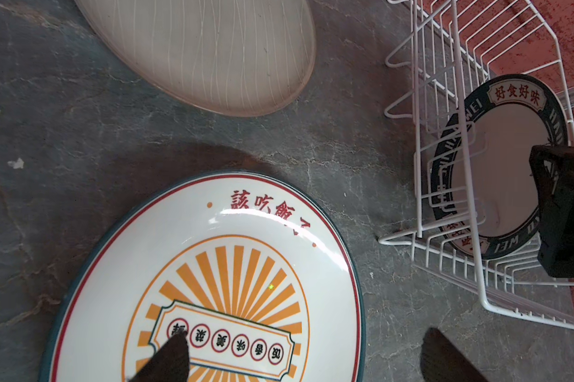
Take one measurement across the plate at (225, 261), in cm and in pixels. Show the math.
Actual span ≈ 19.7 cm
Edge pixels: (60, 309), (362, 309)
Apparent span = 362 − 60 = 302 px
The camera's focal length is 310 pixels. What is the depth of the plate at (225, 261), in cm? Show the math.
Depth = focal length × actual span / apparent span = 310 × 19.7 / 302 = 20.2 cm
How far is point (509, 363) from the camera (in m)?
0.425
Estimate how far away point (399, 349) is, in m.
0.311
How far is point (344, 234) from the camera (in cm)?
30.4
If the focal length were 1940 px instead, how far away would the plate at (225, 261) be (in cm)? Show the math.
Depth = focal length × actual span / apparent span = 1940 × 19.7 / 302 = 126.5 cm
